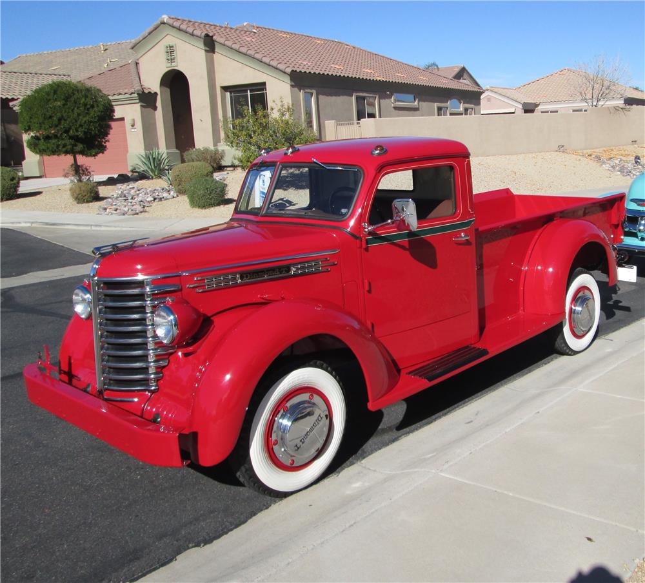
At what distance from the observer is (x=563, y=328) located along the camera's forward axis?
5.79 meters

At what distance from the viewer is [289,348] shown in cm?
385

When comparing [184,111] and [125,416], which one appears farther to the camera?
[184,111]

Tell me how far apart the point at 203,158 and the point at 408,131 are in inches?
284

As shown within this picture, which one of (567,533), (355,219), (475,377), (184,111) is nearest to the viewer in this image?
(567,533)

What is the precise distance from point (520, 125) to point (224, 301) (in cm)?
2616

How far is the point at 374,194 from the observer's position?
432 cm

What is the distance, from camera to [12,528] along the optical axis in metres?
3.65

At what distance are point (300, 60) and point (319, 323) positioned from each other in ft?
73.8

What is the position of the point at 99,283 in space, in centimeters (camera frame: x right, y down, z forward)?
(-127, -4, 375)

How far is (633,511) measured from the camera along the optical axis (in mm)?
3477

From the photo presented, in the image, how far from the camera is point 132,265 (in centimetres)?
362

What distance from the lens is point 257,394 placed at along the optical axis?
3.57 metres

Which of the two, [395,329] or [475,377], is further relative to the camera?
[475,377]

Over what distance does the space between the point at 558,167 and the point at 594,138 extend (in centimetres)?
825

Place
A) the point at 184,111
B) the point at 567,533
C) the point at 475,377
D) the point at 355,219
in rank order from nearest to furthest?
1. the point at 567,533
2. the point at 355,219
3. the point at 475,377
4. the point at 184,111

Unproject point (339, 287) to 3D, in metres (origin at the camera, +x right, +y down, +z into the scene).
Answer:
(0.11, -0.02, 4.14)

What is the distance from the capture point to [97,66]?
36844 millimetres

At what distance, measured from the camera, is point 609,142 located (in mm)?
32750

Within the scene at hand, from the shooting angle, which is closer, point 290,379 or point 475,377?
point 290,379

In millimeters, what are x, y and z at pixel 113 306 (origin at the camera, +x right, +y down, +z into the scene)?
(-1167, 86, 3682)

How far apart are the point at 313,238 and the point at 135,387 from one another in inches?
54.1

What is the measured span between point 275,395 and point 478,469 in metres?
1.36
